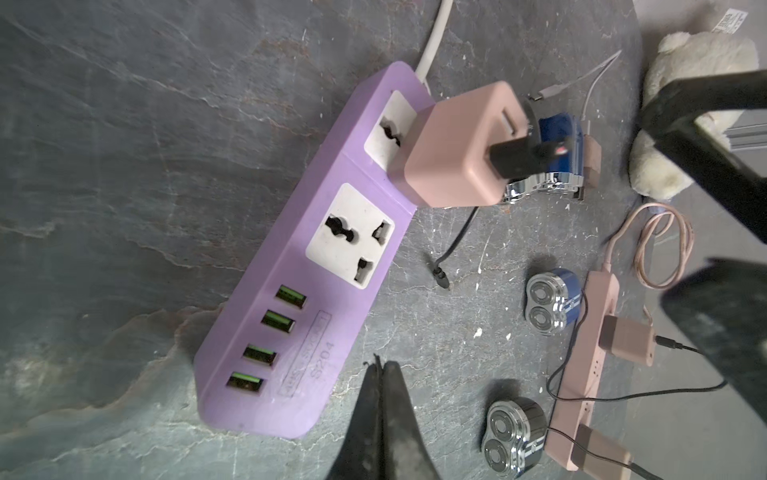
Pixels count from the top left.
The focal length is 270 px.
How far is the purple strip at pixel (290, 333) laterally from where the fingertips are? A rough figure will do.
Left 4 cm

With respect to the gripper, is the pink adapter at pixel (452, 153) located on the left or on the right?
Right

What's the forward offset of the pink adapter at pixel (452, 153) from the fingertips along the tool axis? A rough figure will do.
Approx. 3 cm

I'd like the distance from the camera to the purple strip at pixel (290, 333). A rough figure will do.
Approx. 10 cm

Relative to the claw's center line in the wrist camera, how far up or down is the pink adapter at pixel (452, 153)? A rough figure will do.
Up 7 cm

